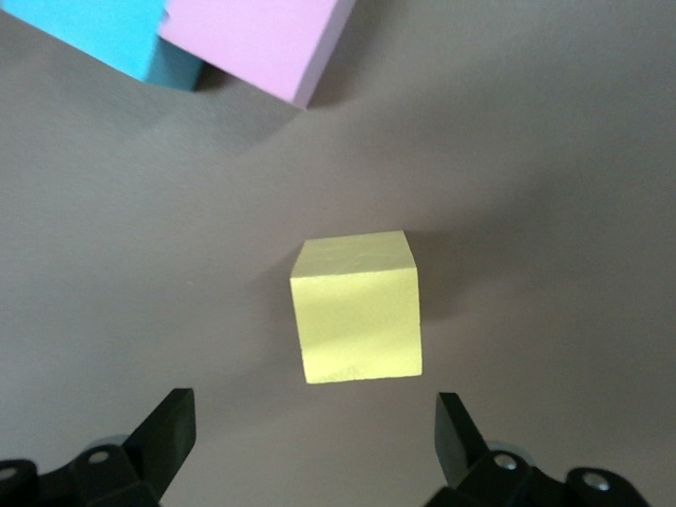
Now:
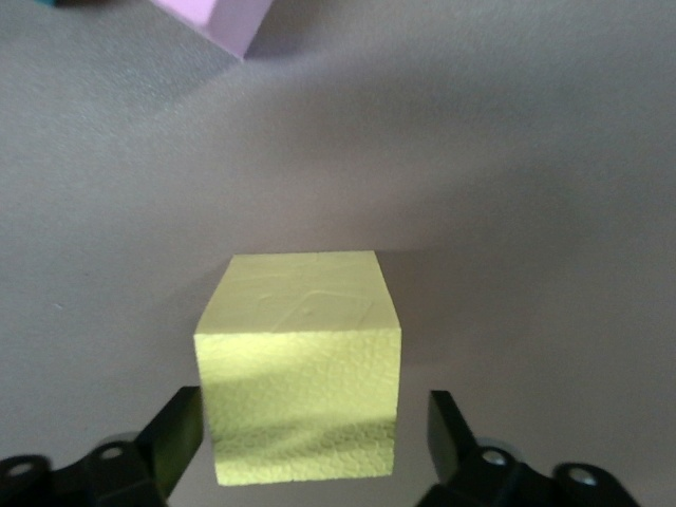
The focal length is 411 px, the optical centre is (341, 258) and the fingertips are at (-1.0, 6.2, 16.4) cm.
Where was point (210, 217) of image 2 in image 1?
[288, 214]
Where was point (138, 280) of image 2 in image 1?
[242, 262]
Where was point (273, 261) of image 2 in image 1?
[332, 241]
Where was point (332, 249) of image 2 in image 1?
[373, 231]
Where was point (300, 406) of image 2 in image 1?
[356, 324]
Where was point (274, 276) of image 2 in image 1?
[334, 248]
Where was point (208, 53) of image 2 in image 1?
[284, 107]
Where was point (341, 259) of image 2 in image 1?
[379, 236]
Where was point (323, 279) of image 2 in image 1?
[367, 248]
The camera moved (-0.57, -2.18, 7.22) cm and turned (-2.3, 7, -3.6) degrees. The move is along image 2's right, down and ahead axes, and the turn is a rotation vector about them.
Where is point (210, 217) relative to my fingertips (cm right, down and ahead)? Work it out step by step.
Same point in image 1: (288, 214)
Lens distortion: small
With the camera's turn undone = (288, 214) rotated by (2.3, -7, 3.6) degrees = (239, 191)
Disparity in x = 239 - 210 = 29 px
Pixels from centre = 239 - 341 = -102 px
Depth = (focal length × move right - pixels from centre × move ahead) / disparity = (411 × (-0.57) - (-102) × 7.22) / 29 = (-234.27 - (-736.44)) / 29 = 502.17 / 29 = 17.3 cm
Right of the camera = (x - centre x) × depth / focal length = (210 - 341) × 17.3 / 411 = -5.5 cm
Down from the camera = (y - centre y) × depth / focal length = (217 - 258) × 17.3 / 411 = -1.7 cm
From the fingertips = (right, down, depth) - fingertips = (-5.5, -1.7, 17.3) - (-1.0, 6.2, 16.4) = (-4.5, -7.9, 0.9) cm
If I closed now, would that point be between the fingertips? no
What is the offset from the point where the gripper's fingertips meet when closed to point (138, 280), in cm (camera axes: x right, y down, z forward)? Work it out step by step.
Same point in image 1: (242, 262)
Lens distortion: small
With the camera's turn undone = (242, 262) rotated by (2.3, -7, 3.6) degrees = (187, 237)
Disparity in x = 187 - 138 = 49 px
Pixels from centre = 187 - 341 = -154 px
Depth = (focal length × move right - pixels from centre × move ahead) / disparity = (411 × (-0.57) - (-154) × 7.22) / 49 = (-234.27 - (-1111.88)) / 49 = 877.61 / 49 = 17.9 cm
Right of the camera = (x - centre x) × depth / focal length = (138 - 341) × 17.9 / 411 = -8.8 cm
Down from the camera = (y - centre y) × depth / focal length = (280 - 258) × 17.9 / 411 = 1.0 cm
From the fingertips = (right, down, depth) - fingertips = (-8.8, 1.0, 17.9) - (-1.0, 6.2, 16.4) = (-7.8, -5.2, 1.5) cm
If I closed now, would that point be between the fingertips? no
